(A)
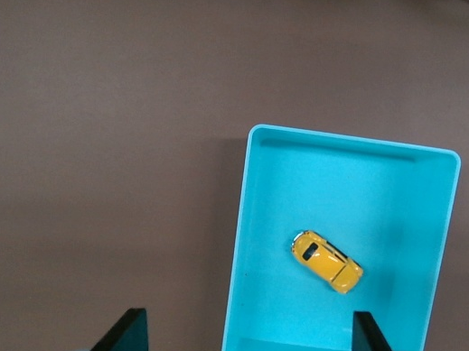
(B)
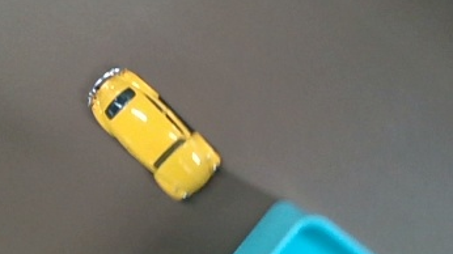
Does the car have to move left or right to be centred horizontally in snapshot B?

Right.

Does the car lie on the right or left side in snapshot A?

Right.

